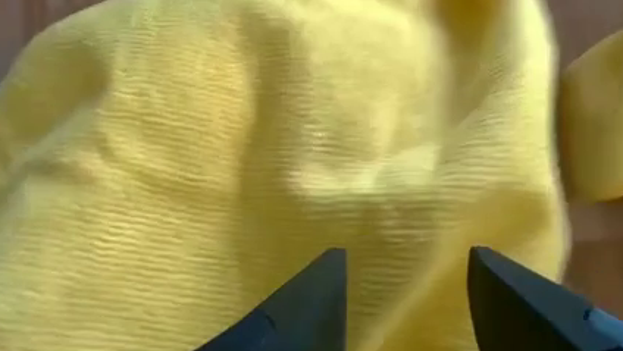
Tell which is farther away: point (x=90, y=200) or point (x=485, y=297).
It would be point (x=90, y=200).
Tell which is farther away: point (x=299, y=279) or point (x=27, y=254).
It would be point (x=27, y=254).
Tell which is farther away: point (x=598, y=174) or point (x=153, y=281).
It would be point (x=598, y=174).
